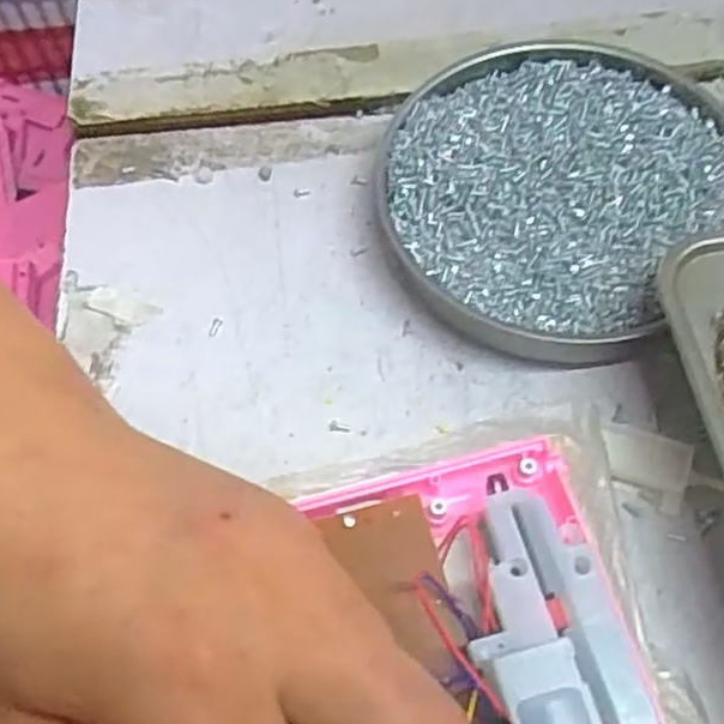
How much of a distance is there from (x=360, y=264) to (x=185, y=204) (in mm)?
78

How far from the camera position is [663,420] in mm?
293

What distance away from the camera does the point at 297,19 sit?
38.2 cm

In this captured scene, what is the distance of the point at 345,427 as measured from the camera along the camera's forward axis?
29.4 cm

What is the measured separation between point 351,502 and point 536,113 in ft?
0.591

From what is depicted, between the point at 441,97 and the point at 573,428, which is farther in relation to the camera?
the point at 441,97

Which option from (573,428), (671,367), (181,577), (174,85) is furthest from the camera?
(174,85)

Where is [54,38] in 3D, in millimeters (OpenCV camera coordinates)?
(-426, -448, 1189)

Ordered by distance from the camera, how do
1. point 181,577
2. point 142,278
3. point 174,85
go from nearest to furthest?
point 181,577
point 142,278
point 174,85

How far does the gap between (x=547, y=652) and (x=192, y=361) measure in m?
0.169

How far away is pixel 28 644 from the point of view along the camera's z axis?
0.159 meters

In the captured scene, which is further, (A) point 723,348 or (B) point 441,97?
(B) point 441,97

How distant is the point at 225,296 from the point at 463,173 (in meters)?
0.100

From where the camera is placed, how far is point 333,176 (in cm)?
34.8

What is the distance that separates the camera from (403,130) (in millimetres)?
323

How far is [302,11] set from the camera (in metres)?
0.384

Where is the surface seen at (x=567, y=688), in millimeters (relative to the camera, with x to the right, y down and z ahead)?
(46, 73, 188)

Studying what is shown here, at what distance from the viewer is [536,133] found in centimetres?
32.8

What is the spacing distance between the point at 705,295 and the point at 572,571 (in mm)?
105

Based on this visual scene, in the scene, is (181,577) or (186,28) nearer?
(181,577)

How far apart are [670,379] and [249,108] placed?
0.665ft

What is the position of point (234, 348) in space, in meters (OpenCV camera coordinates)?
(-0.047, -0.005, 0.312)

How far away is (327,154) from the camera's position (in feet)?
1.163
